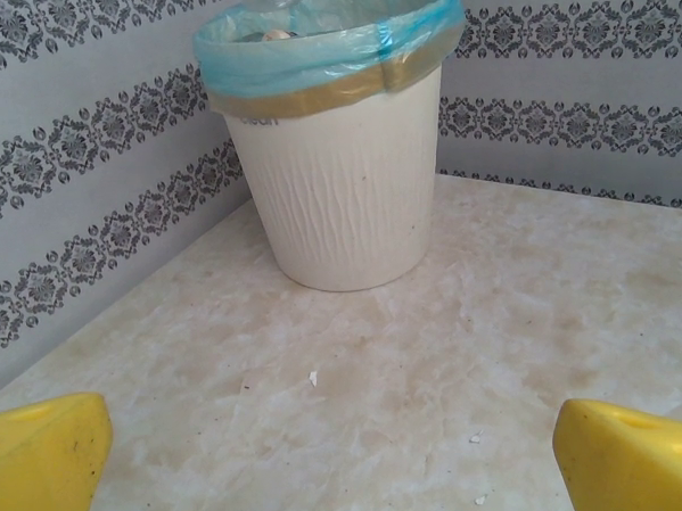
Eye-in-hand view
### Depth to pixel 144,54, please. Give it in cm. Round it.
58

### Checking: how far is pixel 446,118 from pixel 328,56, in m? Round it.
0.46

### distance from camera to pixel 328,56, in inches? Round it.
15

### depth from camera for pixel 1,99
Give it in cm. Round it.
46

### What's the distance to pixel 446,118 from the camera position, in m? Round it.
0.78

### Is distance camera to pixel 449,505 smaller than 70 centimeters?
yes

